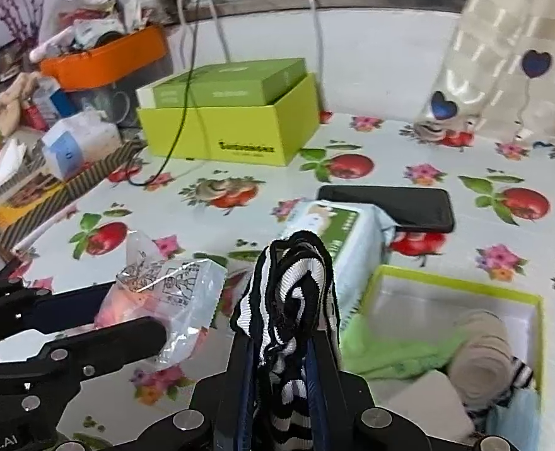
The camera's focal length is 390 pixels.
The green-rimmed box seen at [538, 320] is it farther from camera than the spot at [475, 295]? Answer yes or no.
no
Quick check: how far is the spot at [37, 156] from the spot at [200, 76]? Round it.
Best guess: 45 cm.
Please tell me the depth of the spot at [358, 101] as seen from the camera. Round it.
The camera is 63 cm from the spot at [358, 101].
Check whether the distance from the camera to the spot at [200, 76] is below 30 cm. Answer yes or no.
no
